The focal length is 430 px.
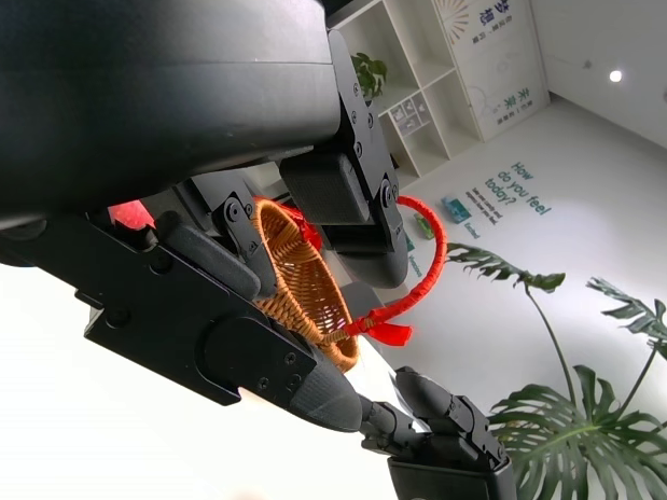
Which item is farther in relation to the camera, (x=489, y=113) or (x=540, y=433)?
(x=489, y=113)

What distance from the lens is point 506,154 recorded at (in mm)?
3766

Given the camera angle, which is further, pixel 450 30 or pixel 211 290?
pixel 450 30

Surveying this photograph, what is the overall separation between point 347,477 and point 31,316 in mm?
362

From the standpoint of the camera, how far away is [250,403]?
37.9cm

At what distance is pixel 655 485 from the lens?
1.334m

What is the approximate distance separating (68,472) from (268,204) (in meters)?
0.265

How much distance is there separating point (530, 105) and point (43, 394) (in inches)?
173.68

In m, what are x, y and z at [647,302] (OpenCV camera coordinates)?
(1.891, 0.316, 2.538)

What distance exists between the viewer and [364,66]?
12.239ft

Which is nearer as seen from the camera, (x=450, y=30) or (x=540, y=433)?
(x=540, y=433)

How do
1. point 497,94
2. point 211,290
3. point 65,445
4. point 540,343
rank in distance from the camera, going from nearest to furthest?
point 211,290, point 65,445, point 540,343, point 497,94

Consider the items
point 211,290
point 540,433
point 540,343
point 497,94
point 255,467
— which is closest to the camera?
point 211,290

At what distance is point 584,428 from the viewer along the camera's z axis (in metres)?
1.508

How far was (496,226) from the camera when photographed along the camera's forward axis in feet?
11.036

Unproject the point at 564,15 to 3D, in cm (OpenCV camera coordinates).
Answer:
(172.6, -175.7, 313.8)

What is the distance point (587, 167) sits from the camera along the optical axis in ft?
10.811

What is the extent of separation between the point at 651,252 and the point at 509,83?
1886 millimetres

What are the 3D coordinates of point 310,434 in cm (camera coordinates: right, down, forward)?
(-2.4, 19.4, 44.8)

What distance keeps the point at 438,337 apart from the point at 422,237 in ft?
3.135

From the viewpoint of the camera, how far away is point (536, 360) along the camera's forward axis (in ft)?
8.672

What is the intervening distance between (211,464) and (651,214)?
11.209ft

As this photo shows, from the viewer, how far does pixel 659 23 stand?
2.498 m
